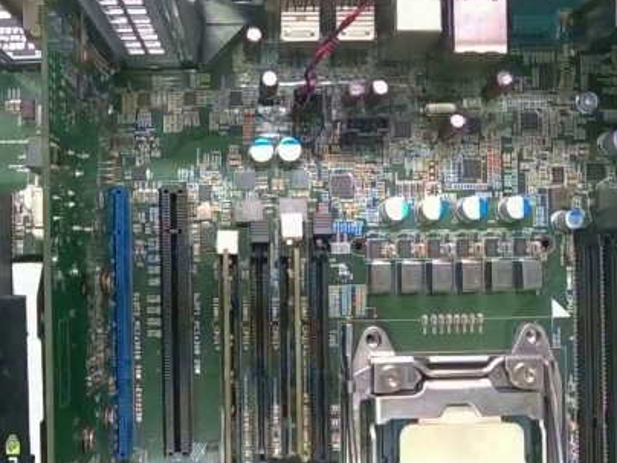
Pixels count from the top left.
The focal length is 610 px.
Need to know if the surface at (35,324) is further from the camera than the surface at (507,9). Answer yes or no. no
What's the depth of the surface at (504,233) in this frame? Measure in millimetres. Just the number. 217
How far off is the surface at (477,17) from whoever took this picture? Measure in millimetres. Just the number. 189
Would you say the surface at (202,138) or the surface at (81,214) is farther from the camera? surface at (202,138)
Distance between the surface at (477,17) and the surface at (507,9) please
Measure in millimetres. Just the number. 27
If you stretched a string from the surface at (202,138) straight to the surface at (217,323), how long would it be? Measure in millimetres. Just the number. 64
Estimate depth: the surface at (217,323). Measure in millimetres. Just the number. 206
